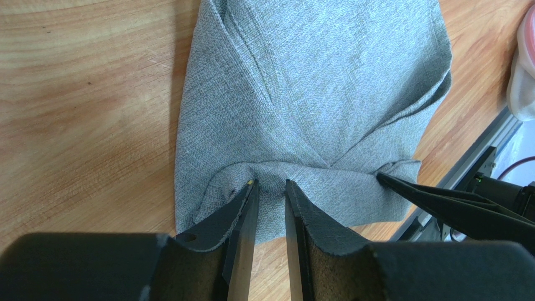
Aligning the TCP with the cloth seen at (318, 76) requires a shift to the right.
The approach-axis offset between the TCP and the cloth seen at (318, 76) is 6.6 cm.
